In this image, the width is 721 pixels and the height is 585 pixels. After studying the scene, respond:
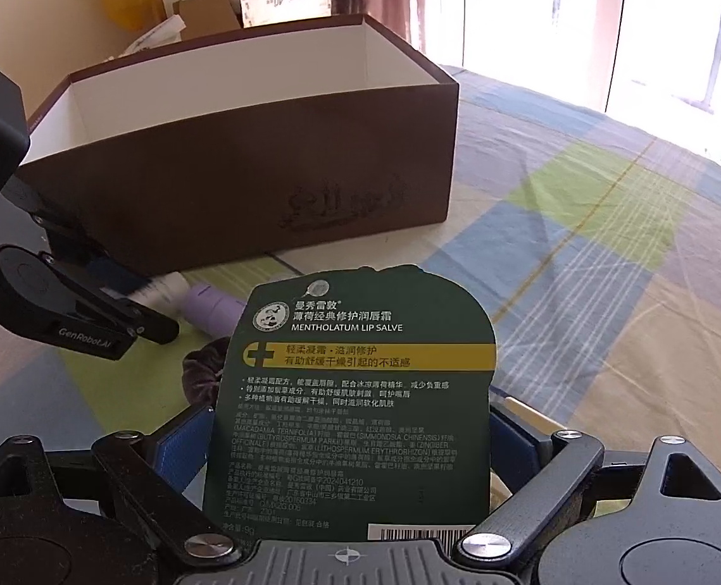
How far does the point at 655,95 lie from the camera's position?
2376 mm

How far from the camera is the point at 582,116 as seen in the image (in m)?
0.527

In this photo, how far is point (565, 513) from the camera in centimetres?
7.1

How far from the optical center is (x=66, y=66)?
1302mm

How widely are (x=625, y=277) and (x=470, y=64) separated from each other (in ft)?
5.784

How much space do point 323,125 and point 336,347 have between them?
196 mm

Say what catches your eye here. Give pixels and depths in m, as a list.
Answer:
- lip salve card (366, 396): 0.132 m
- brown box (246, 175): 0.304 m

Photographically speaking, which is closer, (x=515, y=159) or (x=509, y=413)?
(x=509, y=413)

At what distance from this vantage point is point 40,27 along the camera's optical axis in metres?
1.148

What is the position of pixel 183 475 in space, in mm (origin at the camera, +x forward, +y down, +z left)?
(107, 46, 44)

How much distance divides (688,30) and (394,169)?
298.4cm

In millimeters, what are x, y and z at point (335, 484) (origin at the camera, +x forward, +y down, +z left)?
(120, 51, 6)

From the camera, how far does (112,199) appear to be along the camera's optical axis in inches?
11.28

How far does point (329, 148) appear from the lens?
1.002 feet

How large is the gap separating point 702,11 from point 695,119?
2.284ft

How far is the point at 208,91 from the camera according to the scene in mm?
478

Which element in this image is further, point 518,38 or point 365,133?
point 518,38

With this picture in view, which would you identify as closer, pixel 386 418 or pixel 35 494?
pixel 35 494
